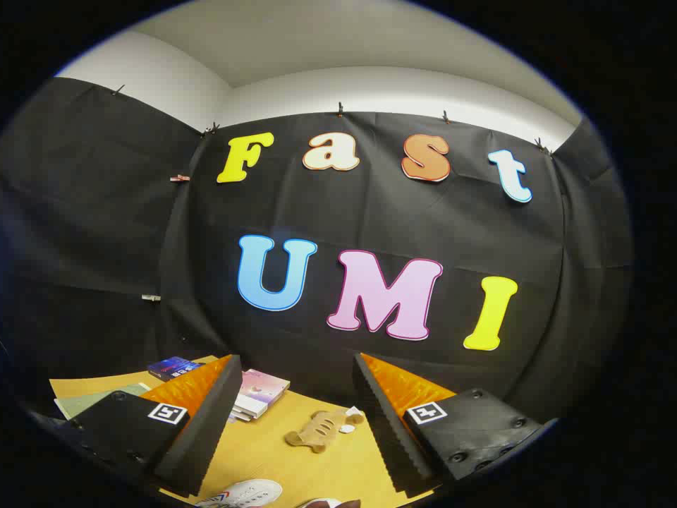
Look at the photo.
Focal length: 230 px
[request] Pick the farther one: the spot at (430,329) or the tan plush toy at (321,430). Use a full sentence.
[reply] Between the tan plush toy at (321,430) and the spot at (430,329), the one that lies farther from the camera is the spot at (430,329).
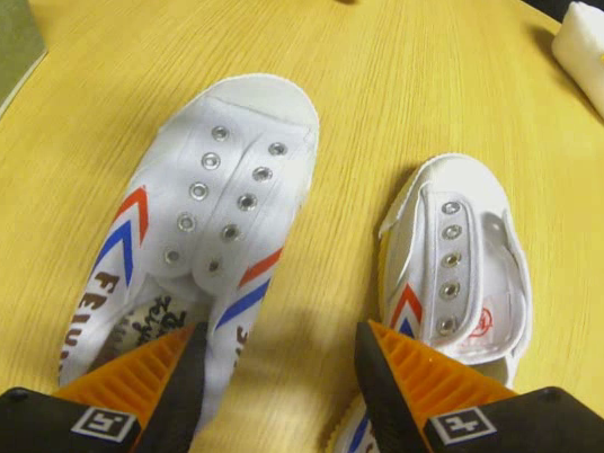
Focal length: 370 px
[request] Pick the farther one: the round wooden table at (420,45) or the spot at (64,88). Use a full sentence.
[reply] Between the spot at (64,88) and the round wooden table at (420,45), the one that lies farther from the camera is the round wooden table at (420,45).
